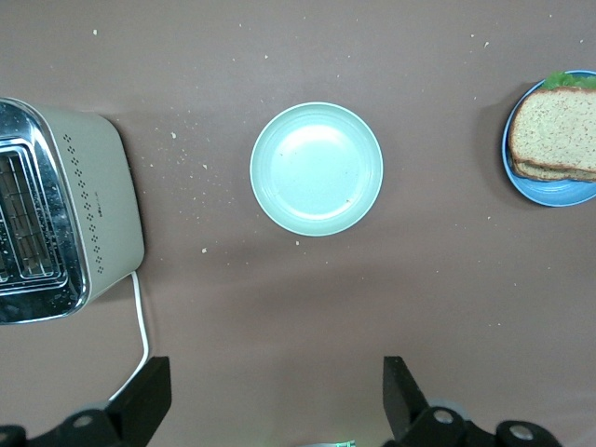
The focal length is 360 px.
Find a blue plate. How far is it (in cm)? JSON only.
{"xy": [315, 160], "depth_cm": 55.5}
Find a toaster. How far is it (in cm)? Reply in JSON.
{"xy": [71, 237], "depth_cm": 39.7}
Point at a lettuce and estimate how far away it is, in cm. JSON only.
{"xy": [560, 78], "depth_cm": 51.7}
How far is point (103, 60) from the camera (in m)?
0.525
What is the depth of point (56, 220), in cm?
38.9
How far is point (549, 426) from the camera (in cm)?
66.7
